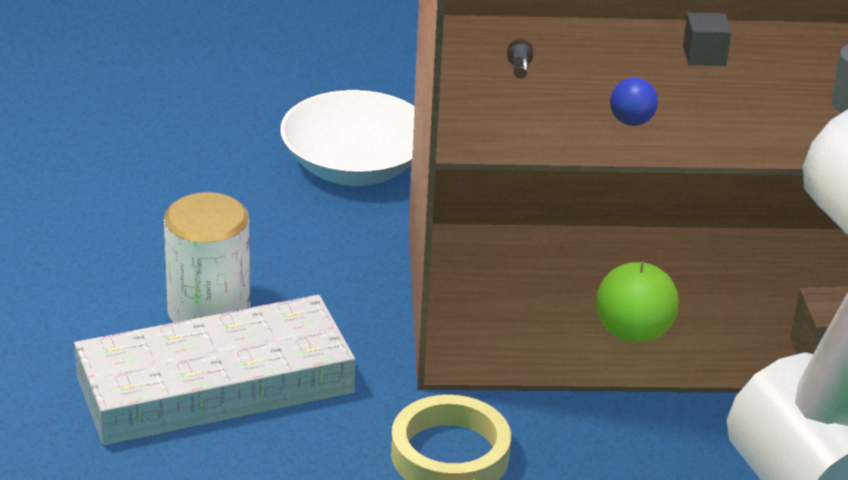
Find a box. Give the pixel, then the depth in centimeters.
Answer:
[213, 369], 171.2 centimeters

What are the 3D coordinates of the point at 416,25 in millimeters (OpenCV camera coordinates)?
(-8, -243, 2288)

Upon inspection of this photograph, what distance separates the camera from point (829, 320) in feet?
5.793

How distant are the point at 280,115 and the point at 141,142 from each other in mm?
151

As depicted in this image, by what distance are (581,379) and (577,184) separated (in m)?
0.241

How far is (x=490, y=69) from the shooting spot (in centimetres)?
175.1

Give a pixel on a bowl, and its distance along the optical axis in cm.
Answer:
(351, 136), 207.8 cm

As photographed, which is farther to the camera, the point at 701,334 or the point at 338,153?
the point at 338,153

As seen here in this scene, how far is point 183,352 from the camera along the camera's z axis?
172.9 centimetres

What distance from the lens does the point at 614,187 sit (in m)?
1.942

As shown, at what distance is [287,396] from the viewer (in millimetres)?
1728

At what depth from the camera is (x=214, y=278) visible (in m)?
1.771

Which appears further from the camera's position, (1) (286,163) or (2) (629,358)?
(1) (286,163)

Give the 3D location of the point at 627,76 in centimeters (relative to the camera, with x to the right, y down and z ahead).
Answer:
(17.6, -14.1, 175.1)

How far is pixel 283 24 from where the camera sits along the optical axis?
7.470 feet

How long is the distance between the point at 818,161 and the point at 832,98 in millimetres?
176

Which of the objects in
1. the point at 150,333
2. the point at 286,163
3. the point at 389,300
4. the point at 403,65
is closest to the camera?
the point at 150,333

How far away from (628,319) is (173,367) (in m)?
0.400

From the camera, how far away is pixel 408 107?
6.769ft
